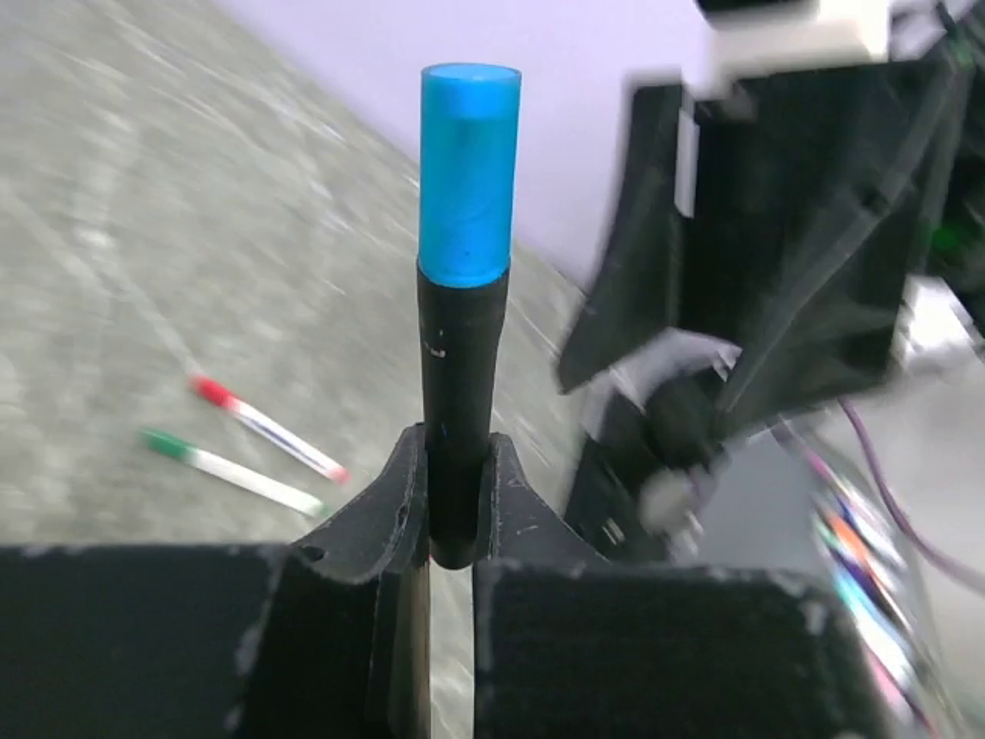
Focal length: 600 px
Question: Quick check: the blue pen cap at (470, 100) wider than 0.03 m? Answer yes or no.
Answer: No.

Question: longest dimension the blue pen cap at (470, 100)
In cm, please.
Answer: Approx. 3.4 cm.

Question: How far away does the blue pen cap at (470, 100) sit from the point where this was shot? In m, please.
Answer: Approx. 0.088 m.

